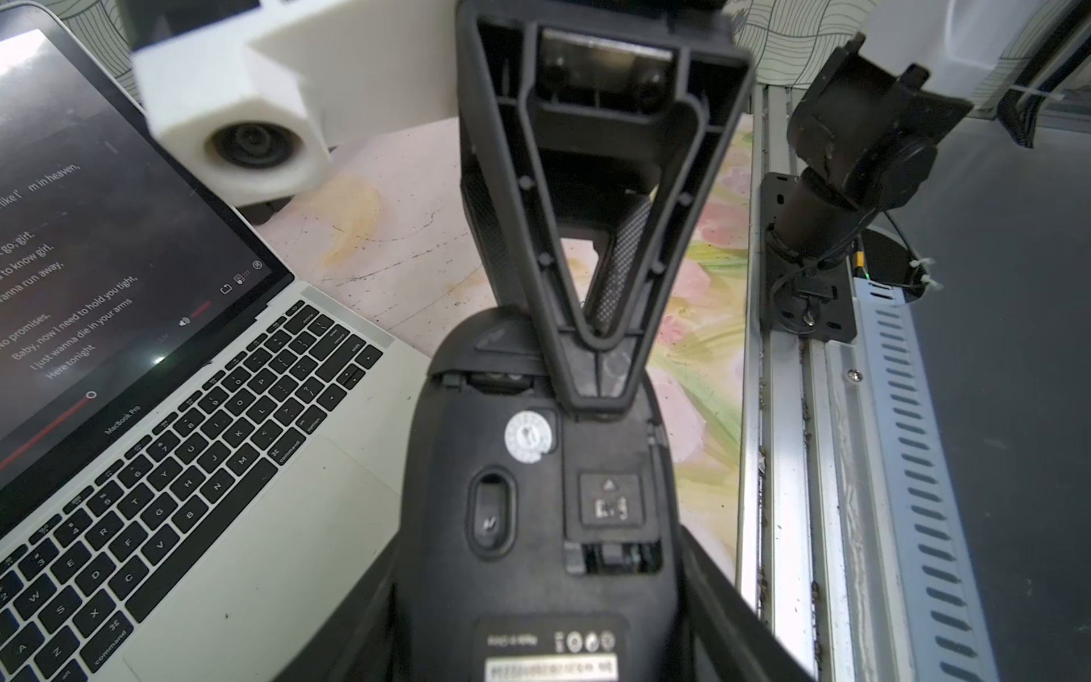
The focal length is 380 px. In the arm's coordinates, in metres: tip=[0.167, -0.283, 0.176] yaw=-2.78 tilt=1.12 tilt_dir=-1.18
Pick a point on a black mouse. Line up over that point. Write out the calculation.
Black mouse: pixel (531, 503)
Where the gripper would land: (539, 548)
Offset right in the picture ≈ 0.001 m
Offset up in the picture ≈ 0.002 m
Picture right, in the arm's axes = (cos(yaw), sin(yaw)) = (cos(-2.78), sin(-2.78)) = (-0.935, -0.354)
Picture up, in the arm's axes = (-sin(yaw), cos(yaw)) = (0.354, -0.935)
Move = offset right · picture right + offset up · picture up = 0.001 · (-0.935, -0.354) + 0.002 · (0.354, -0.935) = (0.000, -0.002) m
New position = tip + move = (0.167, -0.283) + (0.000, -0.002) = (0.167, -0.285) m
Length of the move = √(0.000² + (-0.002)²) = 0.002 m
Lined up to begin with (within 0.02 m)? 0.002 < 0.02, so yes
